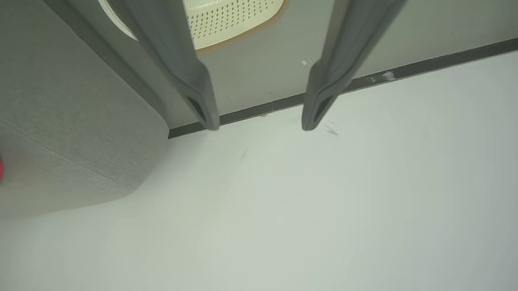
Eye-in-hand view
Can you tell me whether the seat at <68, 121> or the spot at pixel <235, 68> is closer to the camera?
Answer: seat at <68, 121>
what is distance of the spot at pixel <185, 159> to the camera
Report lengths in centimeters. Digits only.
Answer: 66.8
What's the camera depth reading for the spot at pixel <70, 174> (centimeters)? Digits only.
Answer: 38.1
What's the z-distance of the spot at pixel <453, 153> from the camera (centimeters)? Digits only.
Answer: 41.2
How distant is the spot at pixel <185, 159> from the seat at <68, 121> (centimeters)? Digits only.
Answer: 34.0
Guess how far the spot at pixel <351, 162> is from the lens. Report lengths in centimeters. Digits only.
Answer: 47.7
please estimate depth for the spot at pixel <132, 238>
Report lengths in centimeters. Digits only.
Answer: 55.2
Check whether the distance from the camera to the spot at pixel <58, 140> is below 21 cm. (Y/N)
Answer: N
